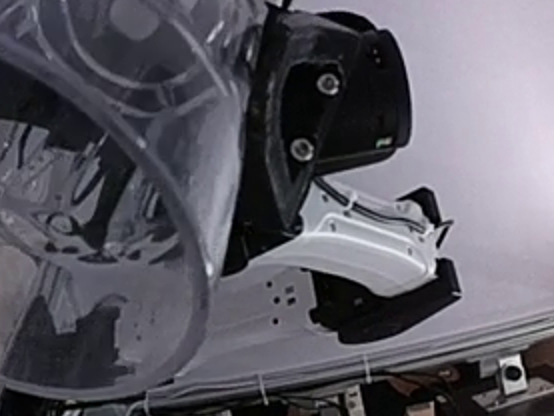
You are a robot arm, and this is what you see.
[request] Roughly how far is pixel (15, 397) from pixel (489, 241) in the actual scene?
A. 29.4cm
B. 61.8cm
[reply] B
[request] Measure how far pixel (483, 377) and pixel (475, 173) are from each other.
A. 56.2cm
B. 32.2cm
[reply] B
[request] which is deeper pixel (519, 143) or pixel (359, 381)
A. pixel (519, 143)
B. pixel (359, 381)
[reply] B
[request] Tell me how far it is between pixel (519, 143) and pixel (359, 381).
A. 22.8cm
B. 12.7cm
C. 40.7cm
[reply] C
